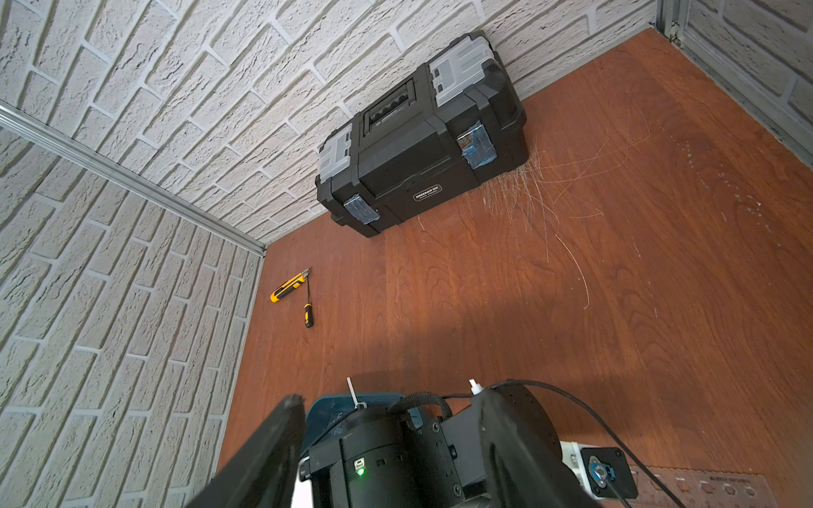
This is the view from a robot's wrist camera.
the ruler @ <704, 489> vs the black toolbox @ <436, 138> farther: black toolbox
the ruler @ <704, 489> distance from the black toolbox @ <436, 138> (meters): 0.494
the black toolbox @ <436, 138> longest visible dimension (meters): 0.390
